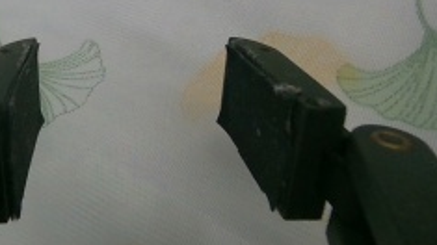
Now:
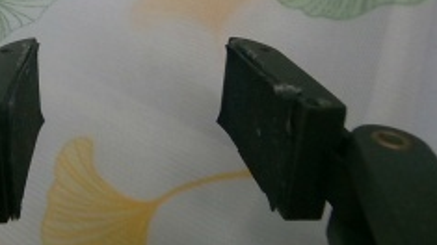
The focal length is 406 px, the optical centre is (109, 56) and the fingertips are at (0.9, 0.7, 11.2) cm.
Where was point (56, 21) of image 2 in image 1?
[101, 102]
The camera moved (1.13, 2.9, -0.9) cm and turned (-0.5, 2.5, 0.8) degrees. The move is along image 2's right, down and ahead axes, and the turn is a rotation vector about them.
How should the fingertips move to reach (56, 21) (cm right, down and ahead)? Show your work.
In image 1: (101, 102)
Lens distortion: small
With the camera's turn undone = (101, 102) rotated by (0.5, -2.5, -0.8) degrees = (84, 99)
Shift in y = 99 − 21 = 78 px
Pixels from centre = 99 − 56 = 43 px
Depth = (focal length × move down − pixels from centre × move ahead) / shift = (406 × 2.9 − 43 × (-0.9)) / 78 = (1177.4 − (-38.7)) / 78 = 1216.1 / 78 = 15.6 cm
Right of the camera = (x − centre x) × depth / focal length = (56 − 109) × 15.6 / 406 = -2.0 cm
Down from the camera = (y − centre y) × depth / focal length = (21 − 56) × 15.6 / 406 = -1.3 cm
From the fingertips = (right, down, depth) − fingertips = (-2.0, -1.3, 15.6) − (0.9, 0.7, 11.2) = (-2.9, -2.0, 4.4) cm
Is that point where the fingertips would close? no
